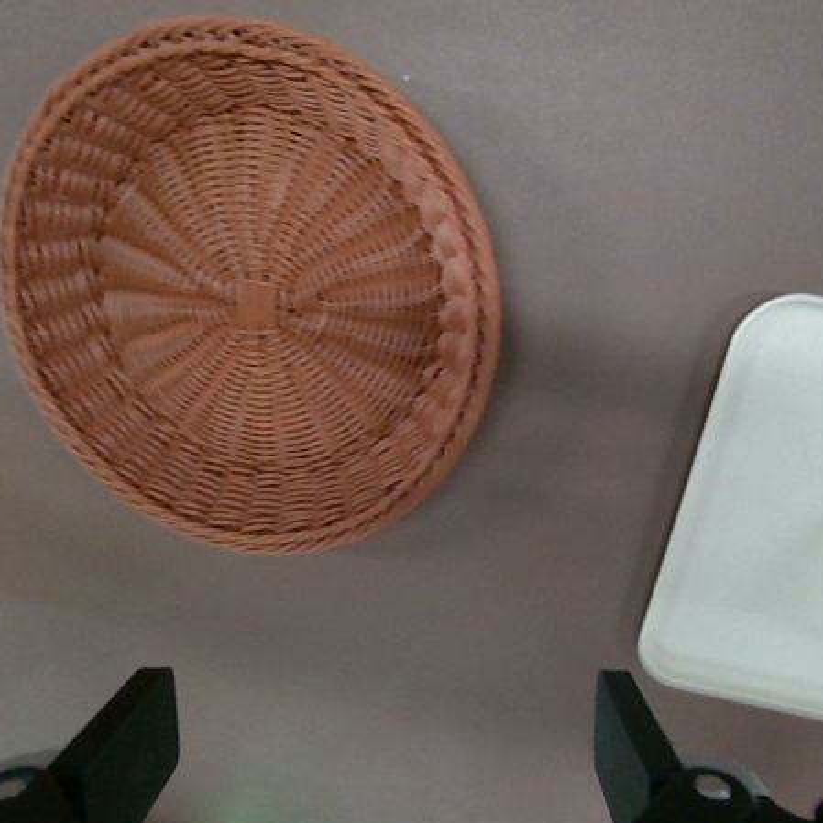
[INFO] EE-frame delta to the basket at (x=248, y=285): left by 106 mm, up by 106 mm and forward by 290 mm
[INFO] the tray at (x=789, y=550) offset from fingertips along pointing direction: 275 mm
[INFO] the tray at (x=789, y=550) horizontal side vs hand: right
